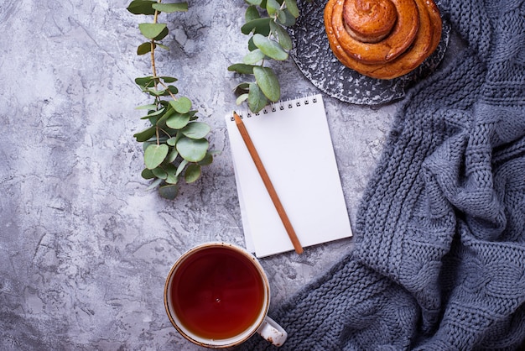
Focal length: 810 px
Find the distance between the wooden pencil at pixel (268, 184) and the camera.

Approximately 0.855 m.

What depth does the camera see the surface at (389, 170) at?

That's 0.860 m.

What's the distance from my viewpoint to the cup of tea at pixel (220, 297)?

About 0.840 m.

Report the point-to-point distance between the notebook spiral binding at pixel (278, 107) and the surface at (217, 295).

Somewhere around 0.209 m.

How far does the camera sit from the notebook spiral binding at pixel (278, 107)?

0.866 m or so.

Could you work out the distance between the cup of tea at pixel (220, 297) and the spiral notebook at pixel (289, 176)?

Roughly 0.148 m in a straight line.

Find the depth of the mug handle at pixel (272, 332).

0.813 m.

